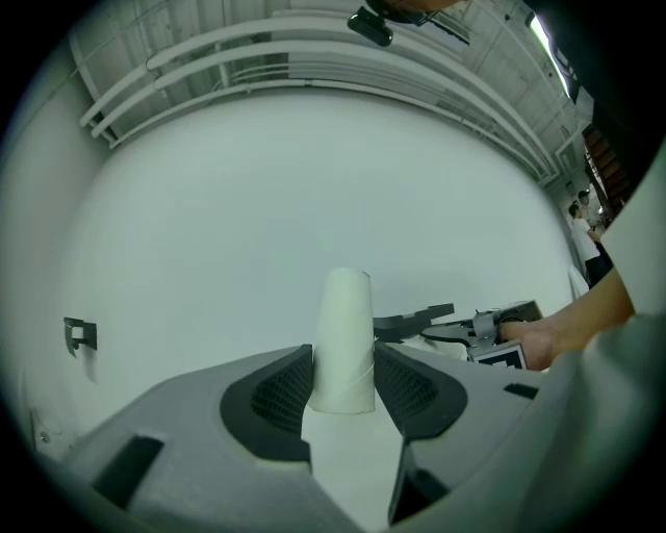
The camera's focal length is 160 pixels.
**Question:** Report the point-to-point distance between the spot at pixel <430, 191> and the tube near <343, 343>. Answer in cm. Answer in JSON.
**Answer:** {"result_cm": 67.0}

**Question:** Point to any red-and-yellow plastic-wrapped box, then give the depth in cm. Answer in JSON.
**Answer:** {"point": null, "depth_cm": null}

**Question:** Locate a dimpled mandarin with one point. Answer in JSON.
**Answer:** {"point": null}

